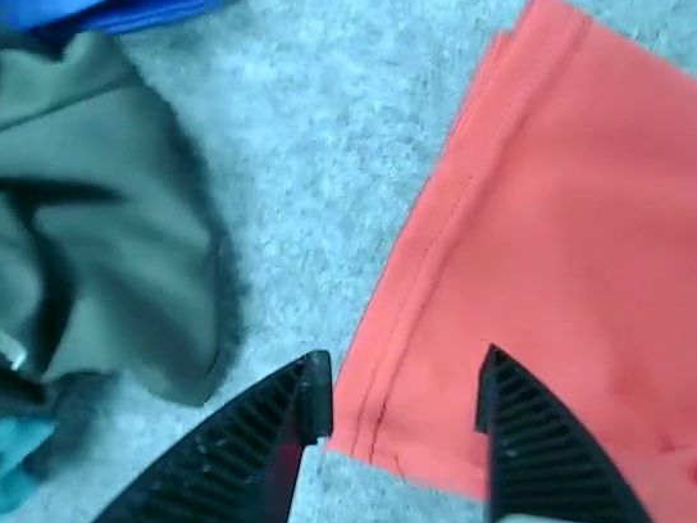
What's the 3D distance pixel [541, 151] to pixel [95, 378]?
=> About 0.157 metres.
Camera distance of pixel [95, 378]?
=> About 0.189 metres.
From this vantage point, how far off is pixel [263, 313]?
=> About 0.188 metres.
I'd like the distance from the camera to pixel [605, 196].
=> About 0.174 metres.
I'd like to know the distance between pixel [502, 8] and pixel [451, 294].
=> About 0.090 metres.
Say the depth of pixel [451, 294].
=> About 0.181 metres.
